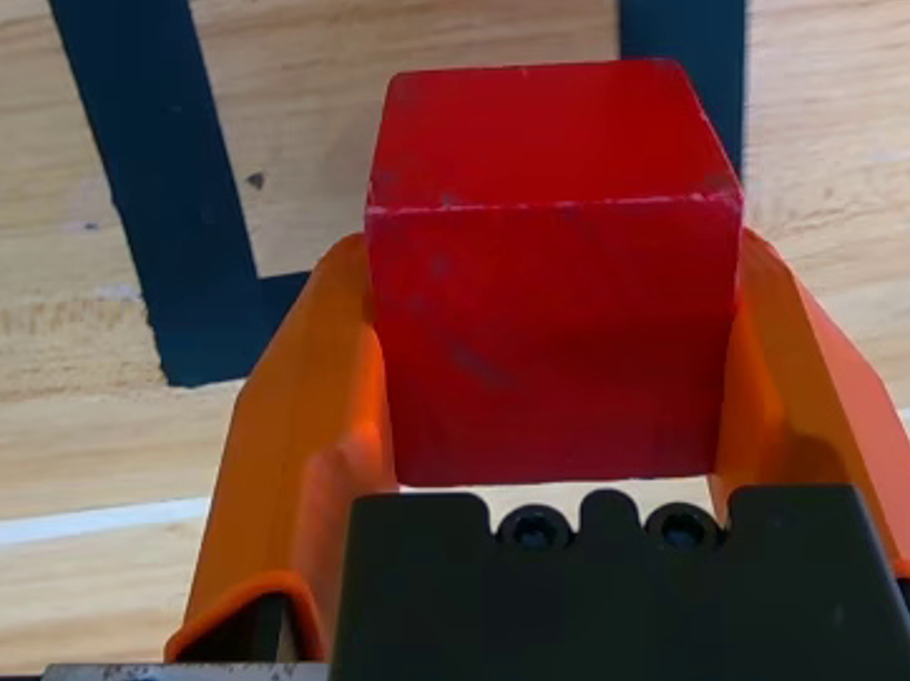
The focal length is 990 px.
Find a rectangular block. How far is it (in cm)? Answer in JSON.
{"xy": [551, 207], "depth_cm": 10.2}
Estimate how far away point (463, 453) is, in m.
0.119
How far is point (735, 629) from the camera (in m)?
0.067
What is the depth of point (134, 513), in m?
0.189
